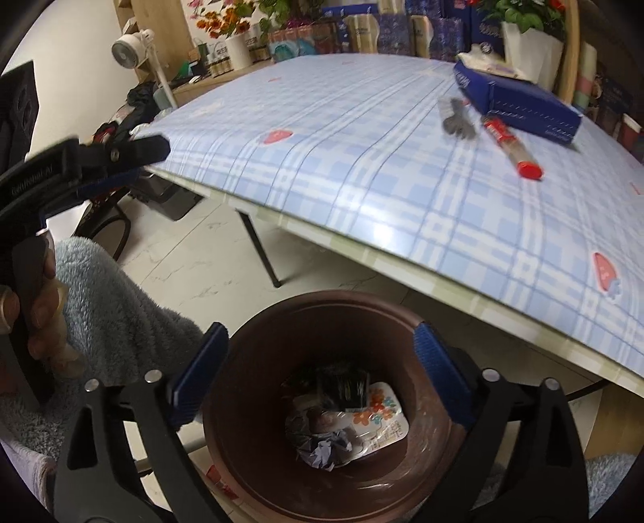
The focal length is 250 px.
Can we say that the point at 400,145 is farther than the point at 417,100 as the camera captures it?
No

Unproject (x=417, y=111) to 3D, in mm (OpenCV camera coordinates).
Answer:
(88, -135, 189)

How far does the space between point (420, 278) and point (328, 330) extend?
8.60 inches

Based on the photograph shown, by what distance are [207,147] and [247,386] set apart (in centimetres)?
27.8

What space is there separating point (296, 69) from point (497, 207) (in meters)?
0.494

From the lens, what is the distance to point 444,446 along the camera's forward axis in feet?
0.520

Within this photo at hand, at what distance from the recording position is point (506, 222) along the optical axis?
102 mm

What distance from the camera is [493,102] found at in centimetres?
15.1

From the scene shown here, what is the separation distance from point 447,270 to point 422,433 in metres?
0.276

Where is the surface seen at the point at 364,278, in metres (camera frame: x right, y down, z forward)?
(0.112, 0.055, 0.664)

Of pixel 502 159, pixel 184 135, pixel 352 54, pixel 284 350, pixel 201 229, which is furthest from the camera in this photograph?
pixel 201 229

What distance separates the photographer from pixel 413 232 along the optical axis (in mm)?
118

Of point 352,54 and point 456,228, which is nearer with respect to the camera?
point 456,228

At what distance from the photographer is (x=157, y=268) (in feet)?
2.642

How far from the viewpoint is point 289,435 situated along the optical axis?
0.973 feet

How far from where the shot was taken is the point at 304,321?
0.289m

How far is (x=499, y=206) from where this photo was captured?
10.8 cm

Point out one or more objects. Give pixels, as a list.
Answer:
- brown trash bin [427, 475]
